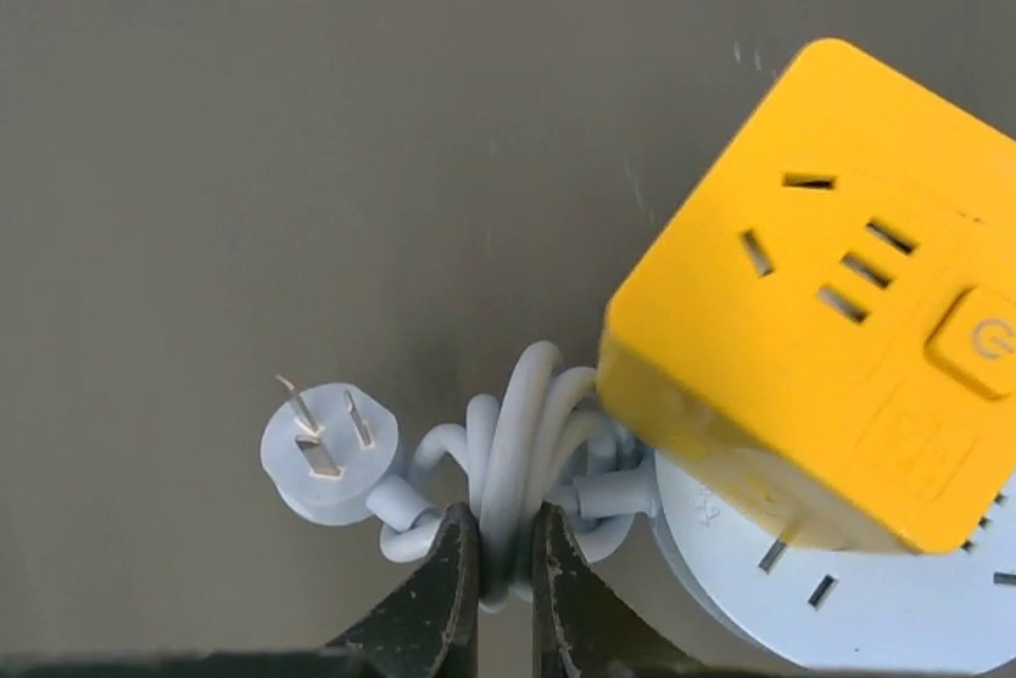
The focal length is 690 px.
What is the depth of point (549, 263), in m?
0.213
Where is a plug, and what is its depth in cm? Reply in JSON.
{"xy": [330, 451], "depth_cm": 18.1}
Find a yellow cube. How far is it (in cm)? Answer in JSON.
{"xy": [848, 337], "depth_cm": 9.9}
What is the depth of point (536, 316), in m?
0.214
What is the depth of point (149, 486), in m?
0.252
